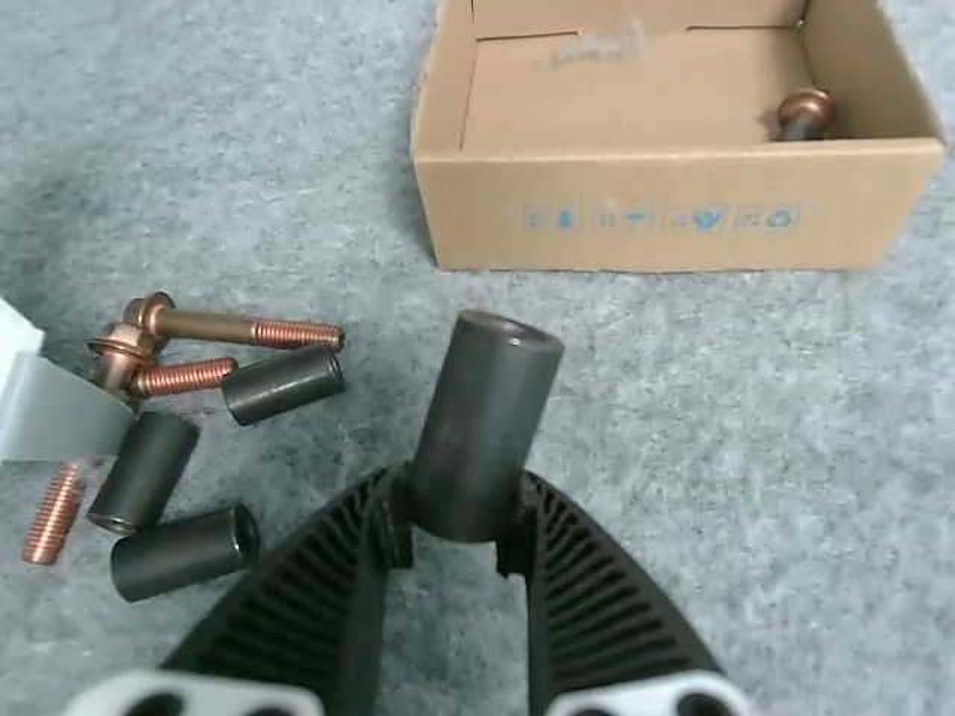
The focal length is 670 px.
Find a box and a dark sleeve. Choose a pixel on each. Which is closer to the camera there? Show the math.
Box: pixel (672, 217), depth ~ 21.5 cm
Dark sleeve: pixel (485, 419), depth ~ 11.1 cm
Compare the depths: 11.1 < 21.5
Closer: dark sleeve
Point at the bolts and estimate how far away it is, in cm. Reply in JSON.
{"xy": [240, 327], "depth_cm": 22.7}
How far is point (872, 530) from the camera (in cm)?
17.9
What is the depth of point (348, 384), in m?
0.221
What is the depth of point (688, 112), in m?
0.285
